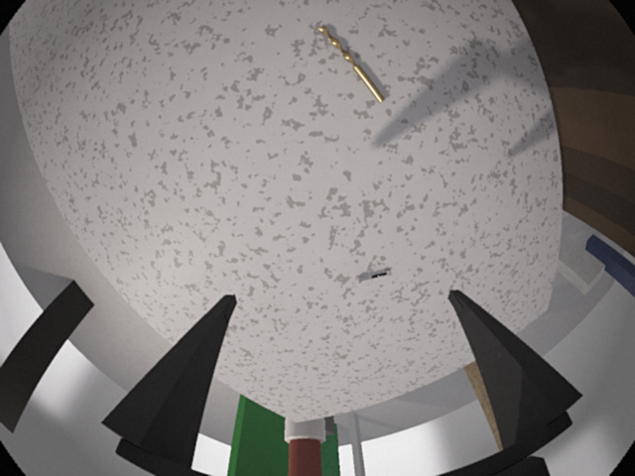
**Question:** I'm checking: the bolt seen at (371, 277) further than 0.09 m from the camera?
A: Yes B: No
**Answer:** A

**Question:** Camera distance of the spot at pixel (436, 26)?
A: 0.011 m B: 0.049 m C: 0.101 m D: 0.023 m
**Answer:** C

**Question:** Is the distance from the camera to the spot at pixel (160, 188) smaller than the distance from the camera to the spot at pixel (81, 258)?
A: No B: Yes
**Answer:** B

